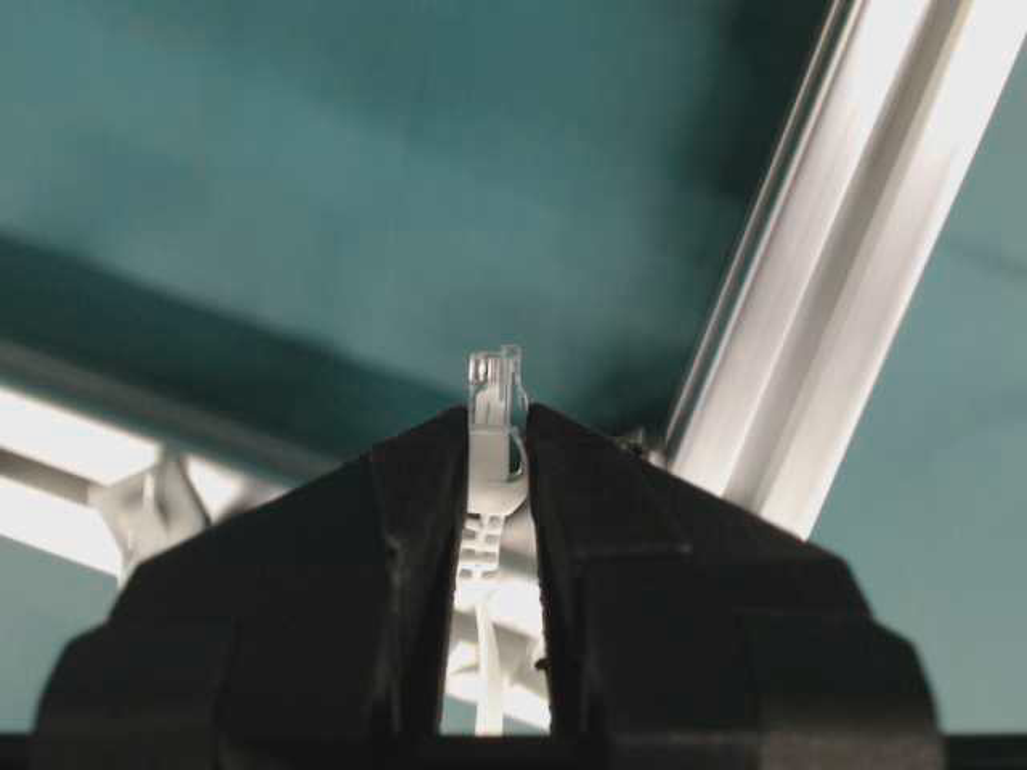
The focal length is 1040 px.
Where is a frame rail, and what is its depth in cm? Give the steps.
Pixel: (851, 273)
Edges: (770, 208), (921, 274)
Apparent size = √((921 − 770)² + (274 − 208)²) = 165 px
Actual size ≈ 3.0 cm
Distance from the camera = focal length × actual size ÷ apparent size = 1040 × 3.0 ÷ 165 = 18.9 cm
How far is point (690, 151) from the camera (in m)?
0.218
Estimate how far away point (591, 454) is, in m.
0.120
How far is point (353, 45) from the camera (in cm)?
21.8
